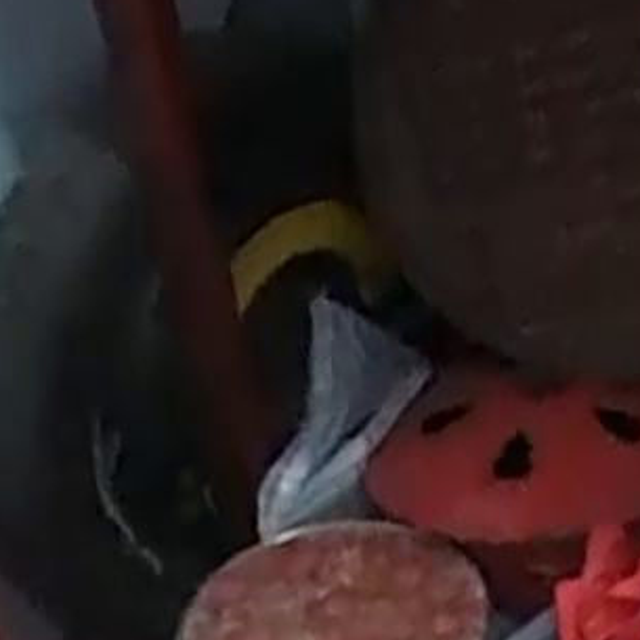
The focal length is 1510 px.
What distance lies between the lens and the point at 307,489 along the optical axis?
134.5cm

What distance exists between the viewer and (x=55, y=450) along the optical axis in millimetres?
1364

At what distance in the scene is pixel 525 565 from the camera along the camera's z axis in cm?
116.4

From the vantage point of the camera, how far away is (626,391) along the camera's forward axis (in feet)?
4.203

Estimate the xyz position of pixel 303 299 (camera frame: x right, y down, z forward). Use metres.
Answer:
(-0.015, -0.019, 1.434)

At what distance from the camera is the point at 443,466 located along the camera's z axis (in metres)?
1.302

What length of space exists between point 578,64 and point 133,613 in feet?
2.315

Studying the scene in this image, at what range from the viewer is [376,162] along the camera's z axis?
53.78 inches

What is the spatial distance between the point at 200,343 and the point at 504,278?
0.951 ft

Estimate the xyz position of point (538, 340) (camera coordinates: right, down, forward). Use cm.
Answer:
(19.9, 1.9, 137.6)

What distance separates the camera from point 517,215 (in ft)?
4.503

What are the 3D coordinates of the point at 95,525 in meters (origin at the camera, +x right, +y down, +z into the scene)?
(-0.212, 0.195, 1.448)

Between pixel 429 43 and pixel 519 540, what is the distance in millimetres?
441

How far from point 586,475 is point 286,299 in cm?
34.2

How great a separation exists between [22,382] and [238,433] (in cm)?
27.1

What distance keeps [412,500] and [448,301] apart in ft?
0.772

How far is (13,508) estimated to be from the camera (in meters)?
1.374

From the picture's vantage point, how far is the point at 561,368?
1363 millimetres
